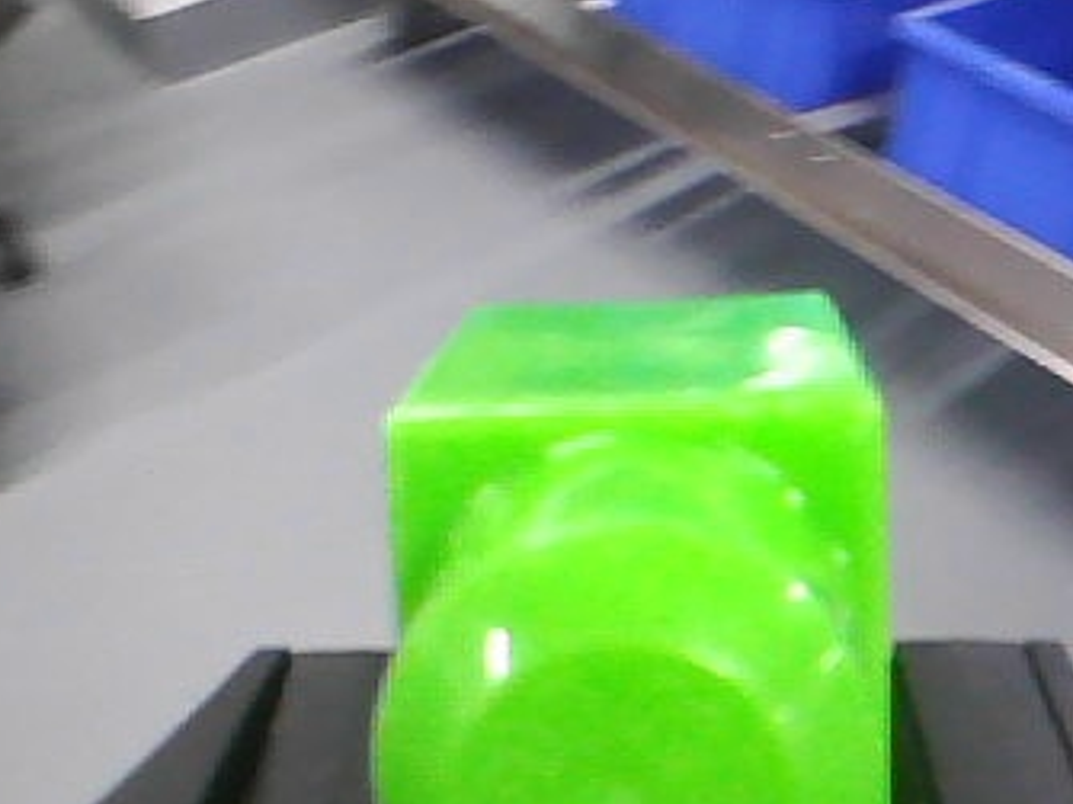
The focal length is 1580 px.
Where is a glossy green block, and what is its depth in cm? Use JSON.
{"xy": [635, 715], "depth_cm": 8.9}
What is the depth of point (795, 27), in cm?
159.8
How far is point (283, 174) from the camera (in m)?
2.13
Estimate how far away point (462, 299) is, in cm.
191.9
